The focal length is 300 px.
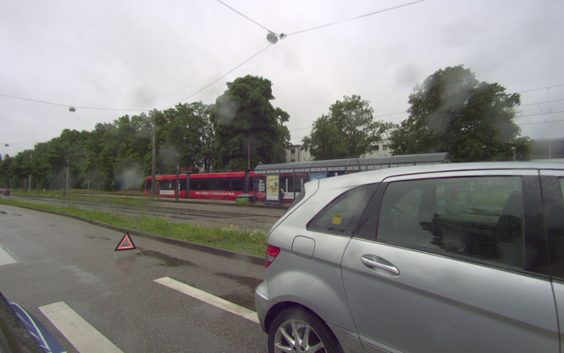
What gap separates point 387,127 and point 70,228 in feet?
217

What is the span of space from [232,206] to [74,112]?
17901 millimetres

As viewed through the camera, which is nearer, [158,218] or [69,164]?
[158,218]

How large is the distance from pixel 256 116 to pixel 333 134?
14954 millimetres

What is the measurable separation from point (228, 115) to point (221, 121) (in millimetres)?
2688

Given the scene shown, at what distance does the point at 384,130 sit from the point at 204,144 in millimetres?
39018

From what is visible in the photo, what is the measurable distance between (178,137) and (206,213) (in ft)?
126

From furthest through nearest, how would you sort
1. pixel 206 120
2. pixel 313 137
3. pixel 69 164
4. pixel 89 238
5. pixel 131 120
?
pixel 131 120 > pixel 206 120 > pixel 313 137 > pixel 69 164 > pixel 89 238

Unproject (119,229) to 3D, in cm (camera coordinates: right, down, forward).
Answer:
(-523, 163, 958)

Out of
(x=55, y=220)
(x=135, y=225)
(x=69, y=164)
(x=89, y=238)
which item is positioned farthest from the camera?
(x=69, y=164)

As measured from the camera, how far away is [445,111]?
40804mm

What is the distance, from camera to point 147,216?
38.9ft

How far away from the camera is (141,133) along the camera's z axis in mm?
66139

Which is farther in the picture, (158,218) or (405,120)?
(405,120)

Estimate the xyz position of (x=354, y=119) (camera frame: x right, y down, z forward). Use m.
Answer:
(15.65, -12.15, 66.35)

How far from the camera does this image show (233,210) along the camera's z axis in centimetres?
2153

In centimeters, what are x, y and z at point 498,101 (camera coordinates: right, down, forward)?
(2868, -965, 4072)

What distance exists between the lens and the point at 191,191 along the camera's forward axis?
125 ft

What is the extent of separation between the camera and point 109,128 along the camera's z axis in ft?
243

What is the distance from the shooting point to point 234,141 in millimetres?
44717

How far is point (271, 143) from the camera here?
48.6 meters

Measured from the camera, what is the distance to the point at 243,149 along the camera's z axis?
1824 inches

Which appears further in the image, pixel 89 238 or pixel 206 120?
pixel 206 120
